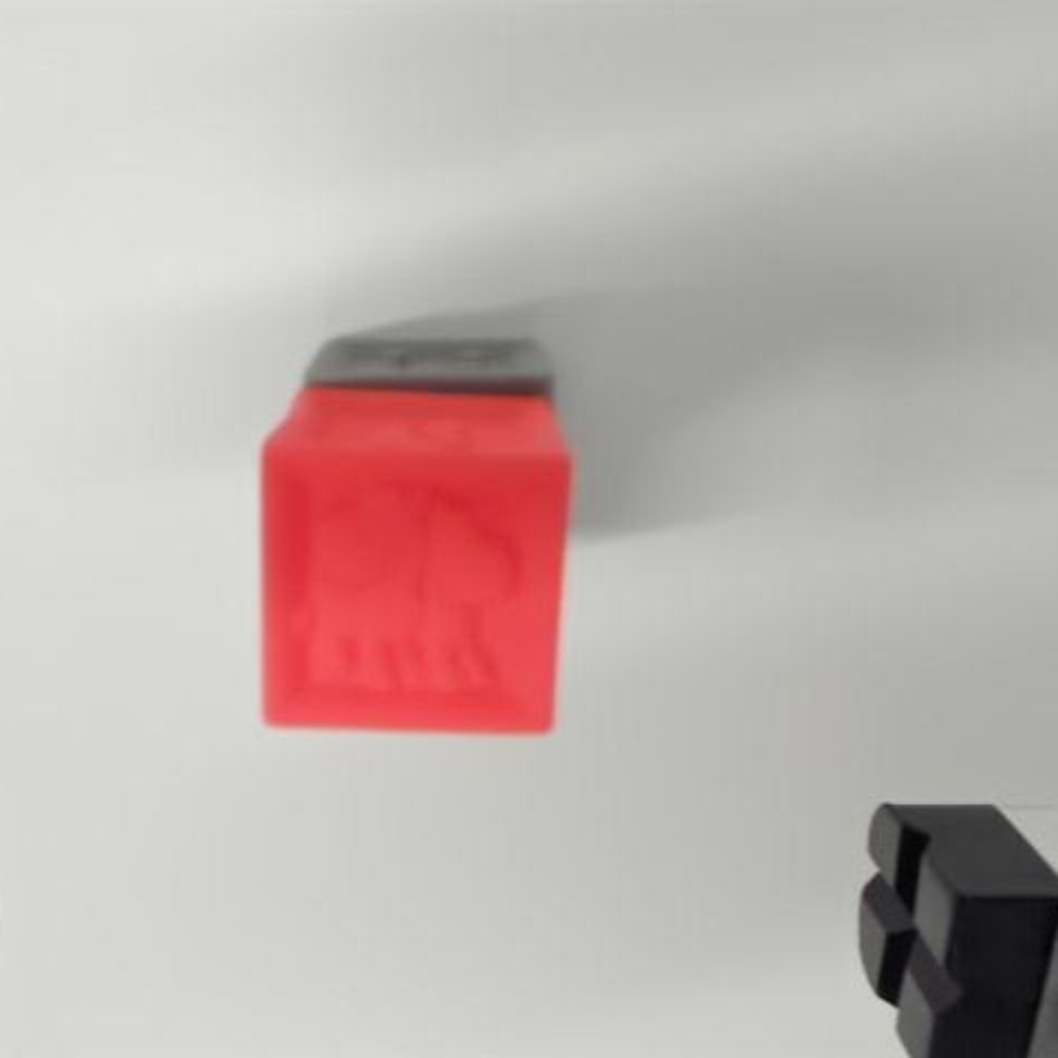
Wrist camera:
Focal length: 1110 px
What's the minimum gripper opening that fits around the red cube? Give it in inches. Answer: About 2 inches.
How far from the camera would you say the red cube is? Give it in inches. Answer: About 8 inches.
